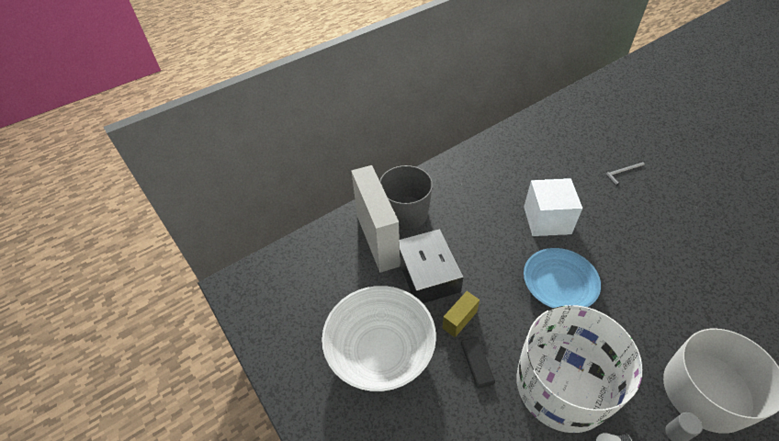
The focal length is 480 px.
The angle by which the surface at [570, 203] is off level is 1°.
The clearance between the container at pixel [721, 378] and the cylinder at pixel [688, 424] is 10mm.
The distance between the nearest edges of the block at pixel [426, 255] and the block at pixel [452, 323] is 18mm.
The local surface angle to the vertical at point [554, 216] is 0°.
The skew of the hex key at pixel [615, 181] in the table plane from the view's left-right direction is 20°.
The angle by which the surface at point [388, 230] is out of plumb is 1°.
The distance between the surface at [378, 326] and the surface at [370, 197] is 171mm.
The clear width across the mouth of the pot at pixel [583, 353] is 115mm.
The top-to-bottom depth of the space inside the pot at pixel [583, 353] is 85mm.
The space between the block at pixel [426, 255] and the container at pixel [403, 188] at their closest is 38mm.
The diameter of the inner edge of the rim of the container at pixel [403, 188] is 76mm.
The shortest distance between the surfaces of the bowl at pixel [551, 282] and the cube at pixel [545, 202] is 38mm.
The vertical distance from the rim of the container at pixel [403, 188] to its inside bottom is 64mm.
